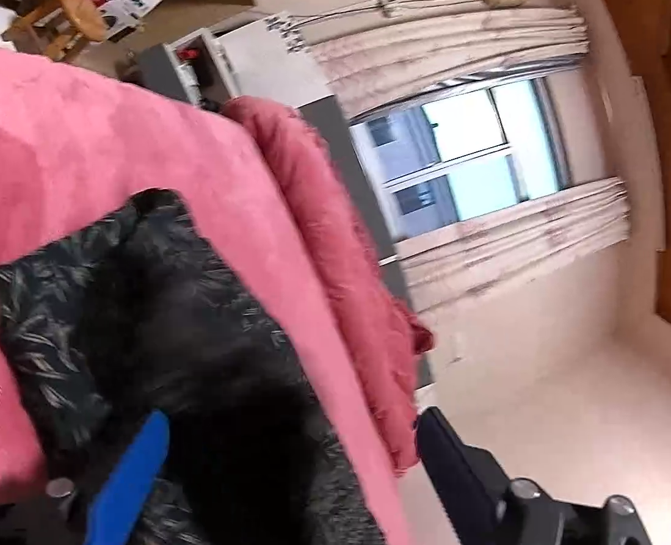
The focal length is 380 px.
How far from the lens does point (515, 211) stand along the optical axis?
2.369m

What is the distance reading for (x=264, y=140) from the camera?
1.133 meters

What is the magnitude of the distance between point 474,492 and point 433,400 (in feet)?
10.031

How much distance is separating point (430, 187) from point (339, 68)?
965 millimetres

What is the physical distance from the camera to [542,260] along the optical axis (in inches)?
98.61

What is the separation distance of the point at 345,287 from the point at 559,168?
86.50 inches

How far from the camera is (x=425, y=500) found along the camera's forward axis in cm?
220.7

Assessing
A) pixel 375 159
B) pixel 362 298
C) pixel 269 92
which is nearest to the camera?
pixel 362 298

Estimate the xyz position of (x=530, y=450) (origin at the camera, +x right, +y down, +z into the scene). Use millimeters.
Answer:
(1567, 1301, 2419)

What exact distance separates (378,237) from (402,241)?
6.74 inches

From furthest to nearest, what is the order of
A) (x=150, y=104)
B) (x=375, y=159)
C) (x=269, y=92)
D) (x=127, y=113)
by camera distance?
(x=375, y=159)
(x=269, y=92)
(x=150, y=104)
(x=127, y=113)

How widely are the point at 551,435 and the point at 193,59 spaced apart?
3.464 m

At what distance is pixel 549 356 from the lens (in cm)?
298.8

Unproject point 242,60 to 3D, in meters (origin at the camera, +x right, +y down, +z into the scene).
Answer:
(-0.465, -1.183, 1.802)

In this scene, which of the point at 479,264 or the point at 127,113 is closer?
the point at 127,113

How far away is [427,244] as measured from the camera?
2361 mm

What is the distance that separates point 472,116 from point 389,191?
80.2 cm

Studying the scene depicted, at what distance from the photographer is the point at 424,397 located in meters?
2.846

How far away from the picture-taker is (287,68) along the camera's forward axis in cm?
187.6

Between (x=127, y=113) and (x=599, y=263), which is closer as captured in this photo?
(x=127, y=113)

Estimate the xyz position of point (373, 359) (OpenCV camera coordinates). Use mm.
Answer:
(158, 345, 1484)

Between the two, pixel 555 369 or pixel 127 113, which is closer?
pixel 127 113

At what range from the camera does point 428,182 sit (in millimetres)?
2428
